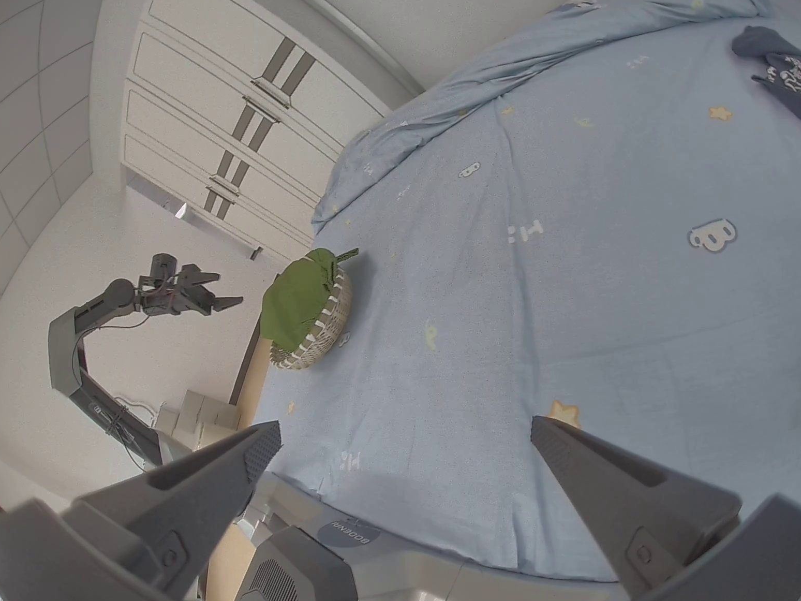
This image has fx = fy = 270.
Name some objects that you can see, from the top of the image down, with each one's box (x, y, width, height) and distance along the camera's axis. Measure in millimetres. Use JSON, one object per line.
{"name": "green cloth", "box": [260, 248, 98, 105], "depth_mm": 625}
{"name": "woven basket", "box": [270, 268, 82, 102], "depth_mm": 517}

